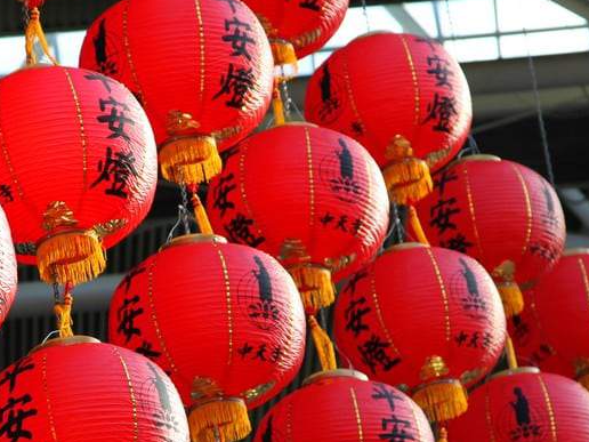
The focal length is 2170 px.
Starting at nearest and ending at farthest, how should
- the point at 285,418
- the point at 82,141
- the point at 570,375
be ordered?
the point at 82,141
the point at 285,418
the point at 570,375

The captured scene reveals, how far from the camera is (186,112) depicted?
698 centimetres

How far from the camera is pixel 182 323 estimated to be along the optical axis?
6.81 metres

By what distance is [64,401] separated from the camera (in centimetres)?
625

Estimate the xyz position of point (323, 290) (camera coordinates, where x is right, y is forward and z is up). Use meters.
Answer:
(0.10, 7.49, -0.24)

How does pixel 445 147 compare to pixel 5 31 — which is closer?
pixel 445 147

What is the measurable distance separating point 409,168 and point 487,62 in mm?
4739

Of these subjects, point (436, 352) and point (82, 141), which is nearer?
point (82, 141)

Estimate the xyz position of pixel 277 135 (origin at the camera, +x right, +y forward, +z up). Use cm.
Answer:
(-6, 755, 30)

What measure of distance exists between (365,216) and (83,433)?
165cm

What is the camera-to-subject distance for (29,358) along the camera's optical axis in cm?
646

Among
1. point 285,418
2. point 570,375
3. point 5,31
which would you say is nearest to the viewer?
point 285,418

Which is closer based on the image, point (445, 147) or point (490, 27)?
point (445, 147)

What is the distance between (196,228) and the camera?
12.6m

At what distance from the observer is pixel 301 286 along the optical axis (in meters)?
7.49

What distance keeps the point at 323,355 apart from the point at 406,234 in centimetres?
126

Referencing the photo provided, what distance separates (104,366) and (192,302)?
603 millimetres

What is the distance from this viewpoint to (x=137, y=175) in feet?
20.6

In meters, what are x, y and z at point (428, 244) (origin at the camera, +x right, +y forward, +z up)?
(0.52, 8.48, -0.09)

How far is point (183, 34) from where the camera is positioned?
275 inches

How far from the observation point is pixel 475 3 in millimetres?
14145

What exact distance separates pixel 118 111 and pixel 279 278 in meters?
0.94

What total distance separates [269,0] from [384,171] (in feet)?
2.92
